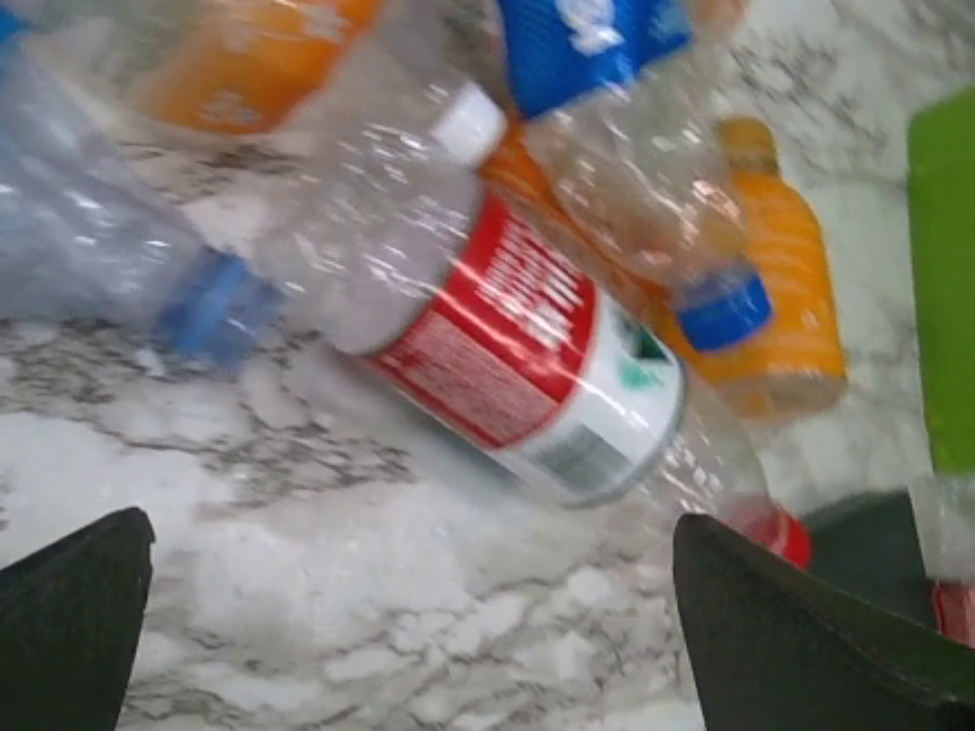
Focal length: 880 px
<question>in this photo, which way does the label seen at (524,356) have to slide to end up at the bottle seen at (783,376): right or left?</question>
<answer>right</answer>
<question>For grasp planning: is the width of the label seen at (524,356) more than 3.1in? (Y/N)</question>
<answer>N</answer>
